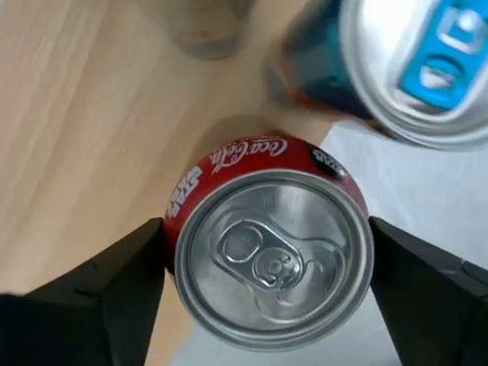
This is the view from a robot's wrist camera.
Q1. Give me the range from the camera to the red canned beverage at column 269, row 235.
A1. About 8.9 cm.

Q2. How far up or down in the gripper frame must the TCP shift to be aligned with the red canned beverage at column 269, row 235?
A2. Up 1.1 cm.

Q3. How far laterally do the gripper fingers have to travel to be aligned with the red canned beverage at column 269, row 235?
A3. Left 0.2 cm.

